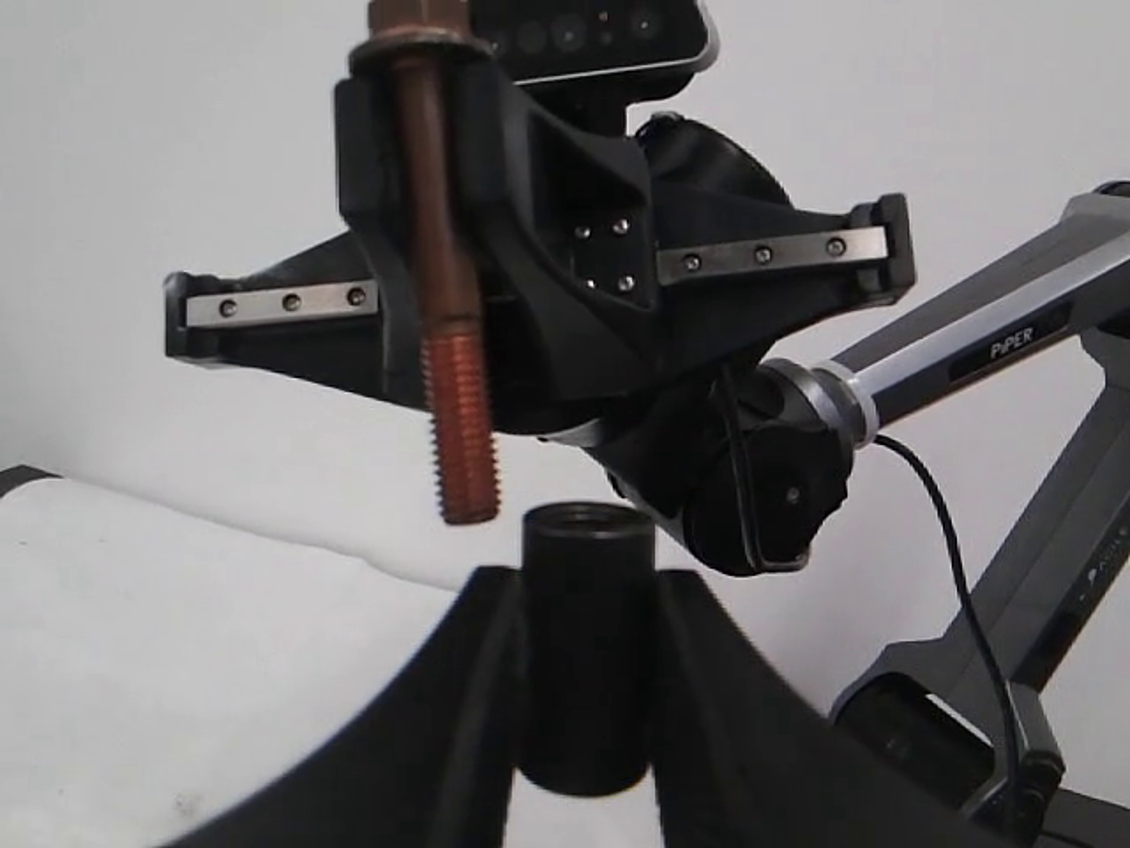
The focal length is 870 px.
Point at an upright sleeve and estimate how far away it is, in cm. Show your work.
Position in the image: (583, 679)
Endpoints: (589, 504), (589, 797)
Size in pixels = 797 − 504 = 293 px
Real size ≈ 3.5 cm
Distance from the camera = focal length × real size / size in pixels = 870 × 3.5 / 293 = 10.4 cm
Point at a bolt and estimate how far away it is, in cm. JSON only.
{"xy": [456, 407], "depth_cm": 12.2}
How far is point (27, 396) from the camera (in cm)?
75.9
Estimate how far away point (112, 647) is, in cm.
57.2
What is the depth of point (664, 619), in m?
0.100
